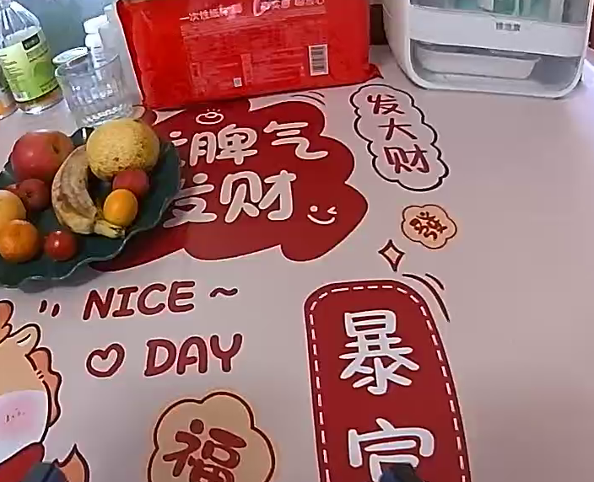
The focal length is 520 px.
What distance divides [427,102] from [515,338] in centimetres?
34.2

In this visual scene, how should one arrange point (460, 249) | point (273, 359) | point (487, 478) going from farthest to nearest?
point (460, 249) → point (273, 359) → point (487, 478)

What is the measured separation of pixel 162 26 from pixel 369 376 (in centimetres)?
43.2

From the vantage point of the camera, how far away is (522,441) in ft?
0.957

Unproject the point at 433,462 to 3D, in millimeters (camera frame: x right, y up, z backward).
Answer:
(87, -131, -287)

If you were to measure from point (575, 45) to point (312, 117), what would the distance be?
35.1cm

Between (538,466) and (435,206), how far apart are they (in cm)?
24.8

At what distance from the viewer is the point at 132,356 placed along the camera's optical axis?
0.352 meters

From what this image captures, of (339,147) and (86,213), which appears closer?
(86,213)

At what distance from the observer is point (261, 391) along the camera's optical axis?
32.8 centimetres

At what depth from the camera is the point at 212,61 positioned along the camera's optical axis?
0.572 metres

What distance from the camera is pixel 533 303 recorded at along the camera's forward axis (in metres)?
0.373

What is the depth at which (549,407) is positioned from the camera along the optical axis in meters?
0.309

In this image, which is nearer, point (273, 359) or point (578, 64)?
point (273, 359)

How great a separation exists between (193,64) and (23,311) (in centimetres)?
34.1

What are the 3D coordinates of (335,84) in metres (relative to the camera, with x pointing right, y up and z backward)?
(0.052, 0.198, -0.630)

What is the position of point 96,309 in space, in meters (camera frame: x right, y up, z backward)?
(-0.159, -0.052, -0.386)

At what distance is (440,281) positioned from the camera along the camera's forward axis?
0.392 meters

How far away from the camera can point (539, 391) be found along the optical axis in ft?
1.044

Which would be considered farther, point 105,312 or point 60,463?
point 105,312

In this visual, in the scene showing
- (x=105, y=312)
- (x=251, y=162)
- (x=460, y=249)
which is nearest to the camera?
(x=105, y=312)

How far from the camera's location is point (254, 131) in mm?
564

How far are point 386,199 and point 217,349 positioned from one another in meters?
0.211
